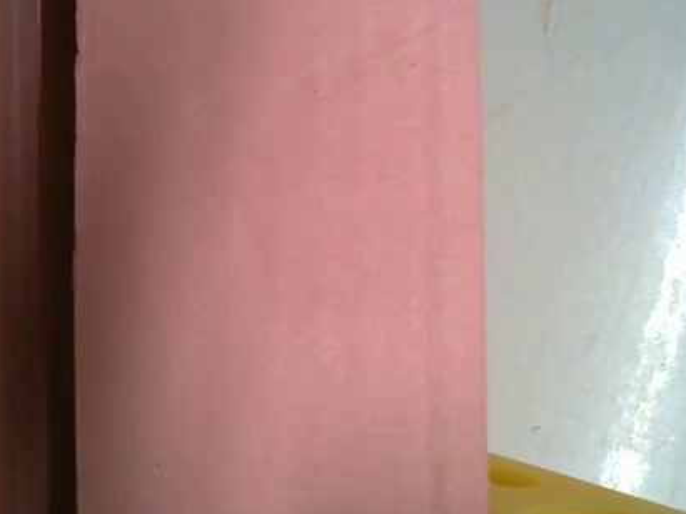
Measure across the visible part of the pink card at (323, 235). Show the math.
Real size: about 3.5 cm
Edge pixels: (77, 238), (481, 234)
Size in pixels = sqrt((481 - 77)^2 + (238 - 234)^2) = 404 px
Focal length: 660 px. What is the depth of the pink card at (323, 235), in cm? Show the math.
Distance from the camera = focal length * real size / size in pixels = 660 * 3.5 / 404 = 5.7 cm
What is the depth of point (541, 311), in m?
0.161
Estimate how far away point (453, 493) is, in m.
0.058
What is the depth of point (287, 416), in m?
0.055
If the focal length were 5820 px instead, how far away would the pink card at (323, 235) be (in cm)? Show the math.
Distance from the camera = focal length * real size / size in pixels = 5820 * 3.5 / 404 = 50.4 cm
